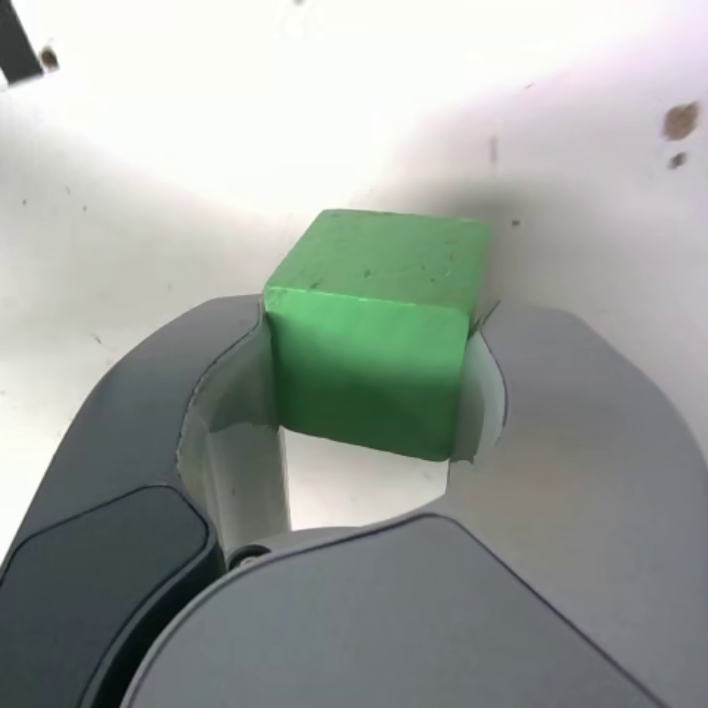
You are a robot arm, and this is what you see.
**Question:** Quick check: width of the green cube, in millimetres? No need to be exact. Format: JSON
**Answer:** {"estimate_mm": 38}

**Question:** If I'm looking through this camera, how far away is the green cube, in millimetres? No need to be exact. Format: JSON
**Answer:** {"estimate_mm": 107}

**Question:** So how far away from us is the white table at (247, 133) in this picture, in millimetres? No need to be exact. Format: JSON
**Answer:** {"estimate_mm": 247}

